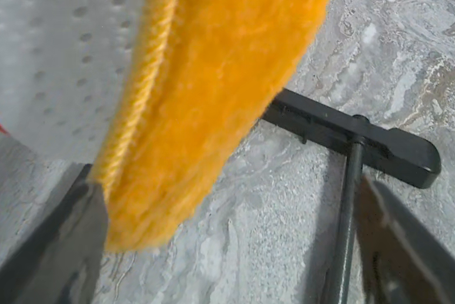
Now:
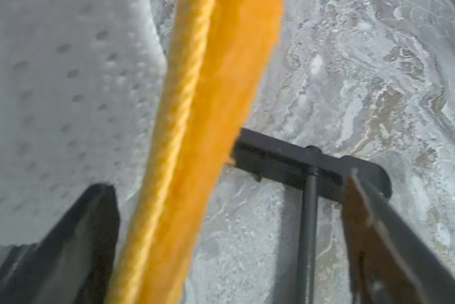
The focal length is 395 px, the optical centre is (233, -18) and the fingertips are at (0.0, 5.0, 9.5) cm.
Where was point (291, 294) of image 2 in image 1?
[330, 252]
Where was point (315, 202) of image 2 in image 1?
[359, 170]
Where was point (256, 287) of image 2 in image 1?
[296, 240]
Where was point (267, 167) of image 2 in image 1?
[312, 130]
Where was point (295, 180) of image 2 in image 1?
[341, 146]
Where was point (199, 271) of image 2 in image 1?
[242, 219]
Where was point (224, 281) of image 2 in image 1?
[266, 231]
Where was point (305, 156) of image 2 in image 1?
[351, 124]
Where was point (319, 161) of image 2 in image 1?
[366, 130]
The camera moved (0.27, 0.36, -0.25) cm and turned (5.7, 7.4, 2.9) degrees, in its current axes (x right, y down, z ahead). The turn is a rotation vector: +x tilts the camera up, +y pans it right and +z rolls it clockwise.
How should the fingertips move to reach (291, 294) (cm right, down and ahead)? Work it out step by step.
Same point in image 1: (330, 252)
Lens distortion: small
With the camera's turn undone = (330, 252) rotated by (-5.7, -7.4, -2.9) degrees = (298, 301)
Parallax in x = 298 − 291 = 7 px, too small to triangulate
Estimated depth ≈ 27.3 cm
Right of the camera ≈ 4.1 cm
Down from the camera ≈ 20.2 cm
Offset = (right, down, depth) − fingertips = (4.1, 20.2, 27.3) − (0.0, 5.0, 9.5) = (4.1, 15.2, 17.8) cm
Between the fingers? no
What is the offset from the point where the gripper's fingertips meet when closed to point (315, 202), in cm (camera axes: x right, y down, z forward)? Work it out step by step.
Same point in image 1: (359, 170)
Lens distortion: small
With the camera's turn undone = (359, 170) rotated by (-5.7, -7.4, -2.9) degrees = (320, 208)
Parallax in y = 208 − 202 = 6 px, too small to triangulate
Estimated depth ≈ 30.7 cm
Right of the camera ≈ 6.4 cm
Down from the camera ≈ 16.1 cm
Offset = (right, down, depth) − fingertips = (6.4, 16.1, 30.7) − (0.0, 5.0, 9.5) = (6.4, 11.1, 21.2) cm
Between the fingers? no
